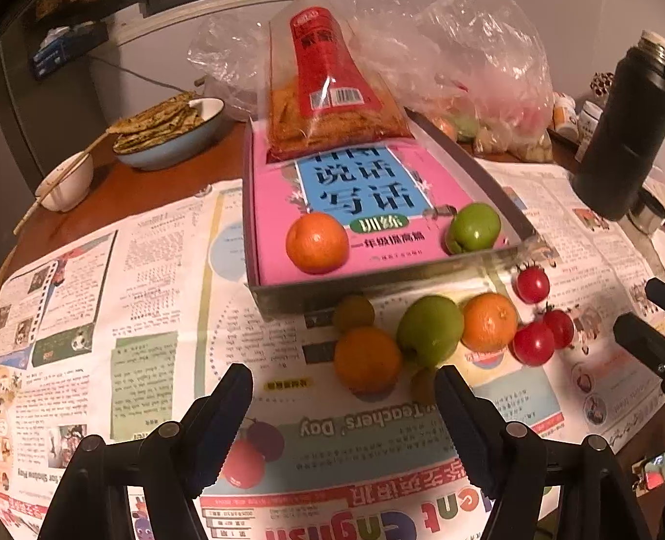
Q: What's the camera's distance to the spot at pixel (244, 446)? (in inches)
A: 5.9 inches
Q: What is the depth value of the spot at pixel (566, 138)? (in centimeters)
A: 41.1 centimeters
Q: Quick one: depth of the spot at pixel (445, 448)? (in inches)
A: 5.7 inches
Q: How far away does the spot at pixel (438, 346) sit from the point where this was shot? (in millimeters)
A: 156 millimeters
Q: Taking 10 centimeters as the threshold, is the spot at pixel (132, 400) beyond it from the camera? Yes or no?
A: yes
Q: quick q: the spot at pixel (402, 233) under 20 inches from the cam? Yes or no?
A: yes
